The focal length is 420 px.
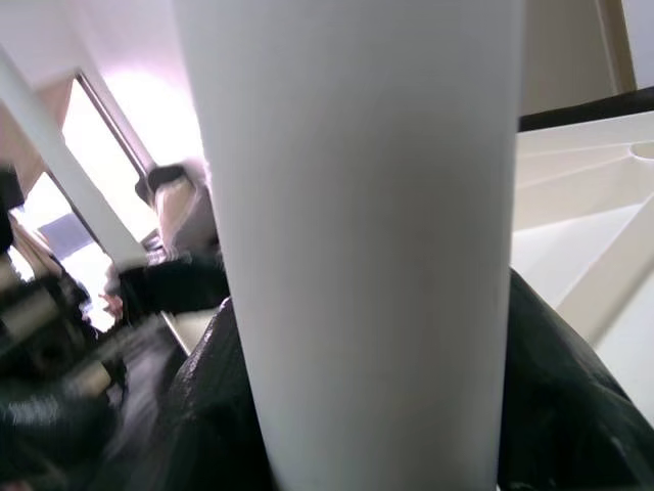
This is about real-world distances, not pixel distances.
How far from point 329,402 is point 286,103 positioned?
38 millimetres

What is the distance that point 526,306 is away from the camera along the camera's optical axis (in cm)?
6.5

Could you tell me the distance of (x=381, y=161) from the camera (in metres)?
0.050

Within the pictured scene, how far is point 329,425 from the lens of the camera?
54 millimetres

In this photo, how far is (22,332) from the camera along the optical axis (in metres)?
0.124

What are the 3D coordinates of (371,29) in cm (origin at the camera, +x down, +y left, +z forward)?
(-2.4, -0.5, 4.6)

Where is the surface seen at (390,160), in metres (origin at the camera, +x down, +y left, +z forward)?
(-0.010, -0.008, 0.050)

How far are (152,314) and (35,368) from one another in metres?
0.041

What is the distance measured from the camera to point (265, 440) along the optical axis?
5.9 centimetres

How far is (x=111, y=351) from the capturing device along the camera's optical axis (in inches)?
5.71

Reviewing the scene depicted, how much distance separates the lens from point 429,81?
0.159 ft

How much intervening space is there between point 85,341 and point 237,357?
4.18 inches

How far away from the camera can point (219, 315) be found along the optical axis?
0.232 feet

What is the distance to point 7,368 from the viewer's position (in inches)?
4.69

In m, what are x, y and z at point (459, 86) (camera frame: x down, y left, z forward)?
(-0.019, -0.016, 0.050)

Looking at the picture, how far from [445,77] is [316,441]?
1.93 inches
